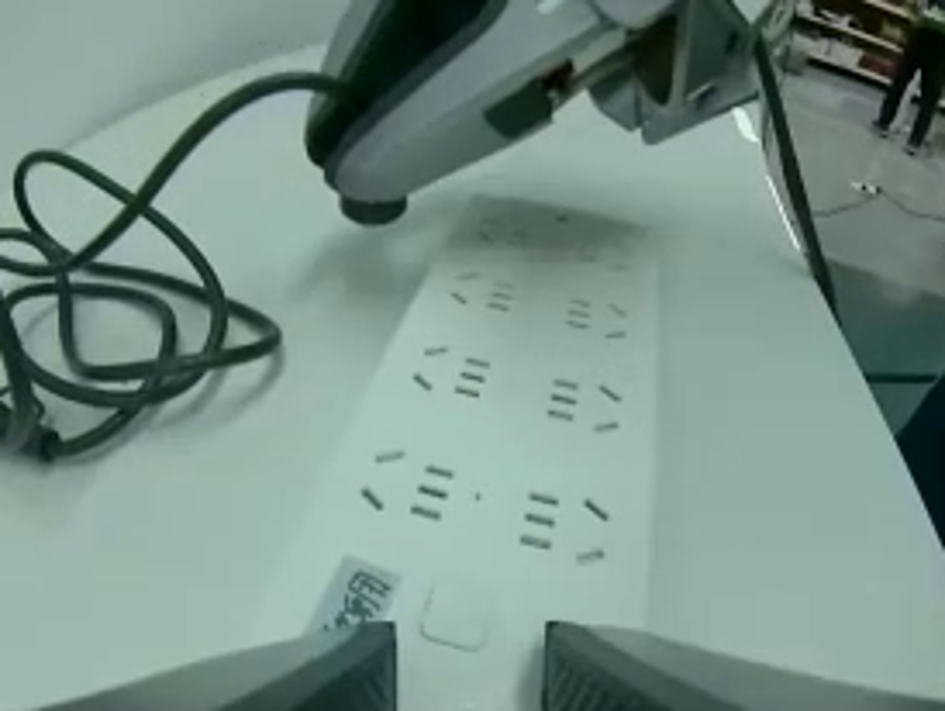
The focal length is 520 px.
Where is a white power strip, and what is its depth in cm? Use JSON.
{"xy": [491, 484], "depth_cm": 14.6}
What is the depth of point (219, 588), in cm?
13.0
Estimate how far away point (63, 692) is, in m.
0.11
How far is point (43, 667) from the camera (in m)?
0.11
